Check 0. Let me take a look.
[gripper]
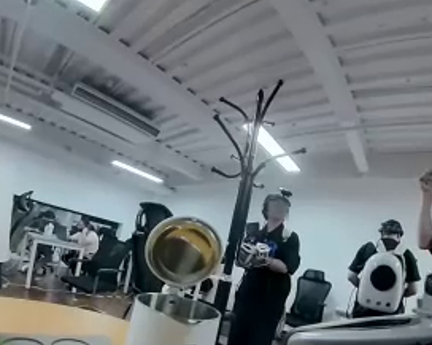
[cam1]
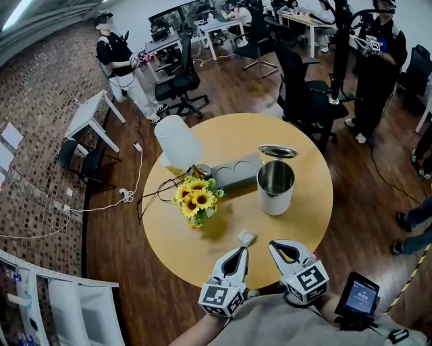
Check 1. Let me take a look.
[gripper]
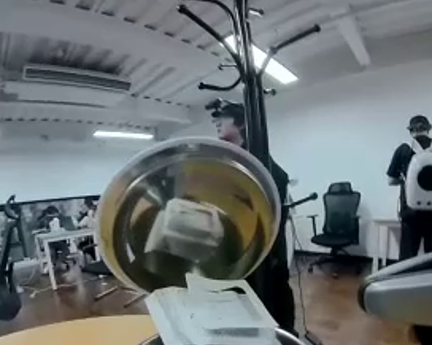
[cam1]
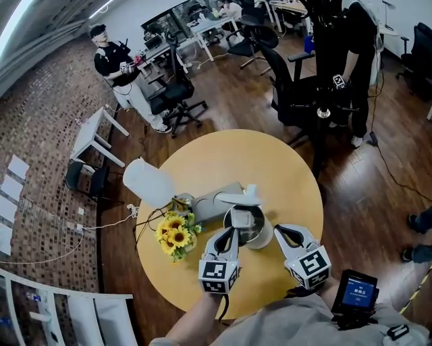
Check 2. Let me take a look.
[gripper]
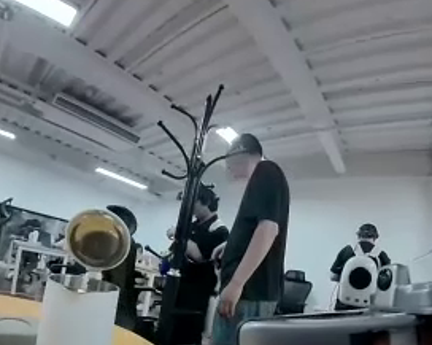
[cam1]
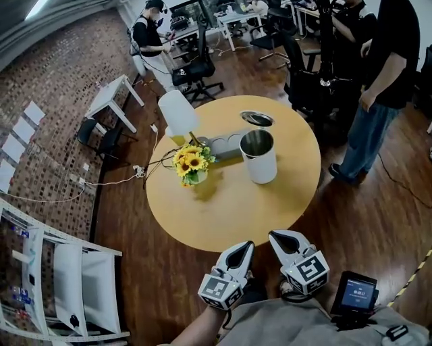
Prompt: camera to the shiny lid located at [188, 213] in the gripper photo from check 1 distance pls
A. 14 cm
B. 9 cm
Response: A.

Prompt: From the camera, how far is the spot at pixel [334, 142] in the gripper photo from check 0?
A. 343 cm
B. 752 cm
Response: A.

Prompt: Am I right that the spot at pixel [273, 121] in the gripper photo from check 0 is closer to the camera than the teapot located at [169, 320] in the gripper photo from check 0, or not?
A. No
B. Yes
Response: A.

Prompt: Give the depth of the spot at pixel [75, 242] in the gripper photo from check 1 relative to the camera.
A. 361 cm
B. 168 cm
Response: A.

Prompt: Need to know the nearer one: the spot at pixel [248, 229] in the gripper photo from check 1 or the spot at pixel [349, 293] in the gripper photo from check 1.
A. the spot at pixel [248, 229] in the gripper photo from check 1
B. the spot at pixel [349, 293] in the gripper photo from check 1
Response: A.

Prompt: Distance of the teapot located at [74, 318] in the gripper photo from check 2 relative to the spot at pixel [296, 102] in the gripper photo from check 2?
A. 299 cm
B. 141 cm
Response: A.

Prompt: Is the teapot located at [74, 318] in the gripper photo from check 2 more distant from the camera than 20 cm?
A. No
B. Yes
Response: B.

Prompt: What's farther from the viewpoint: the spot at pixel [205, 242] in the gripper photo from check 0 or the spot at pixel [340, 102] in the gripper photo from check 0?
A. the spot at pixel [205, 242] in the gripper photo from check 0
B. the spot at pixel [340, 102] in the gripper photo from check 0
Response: B.

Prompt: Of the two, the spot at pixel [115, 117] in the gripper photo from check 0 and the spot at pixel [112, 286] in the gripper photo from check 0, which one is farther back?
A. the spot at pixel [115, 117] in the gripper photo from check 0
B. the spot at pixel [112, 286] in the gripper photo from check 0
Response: A.

